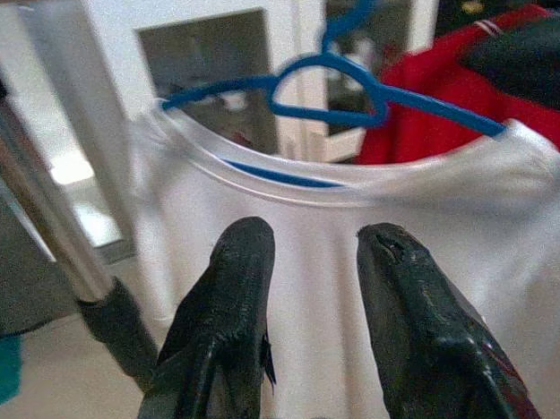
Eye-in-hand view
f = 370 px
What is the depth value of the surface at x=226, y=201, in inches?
12.0 in

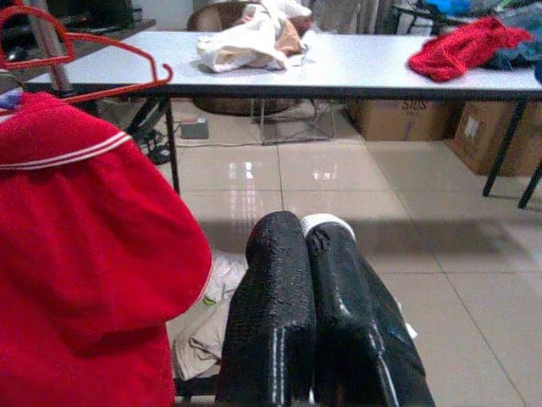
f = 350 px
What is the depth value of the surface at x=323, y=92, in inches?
24.0 in

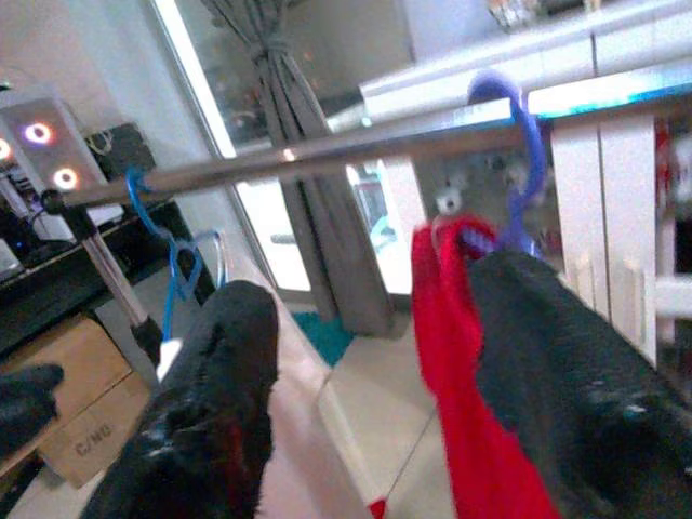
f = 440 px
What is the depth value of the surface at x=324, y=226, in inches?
52.6 in

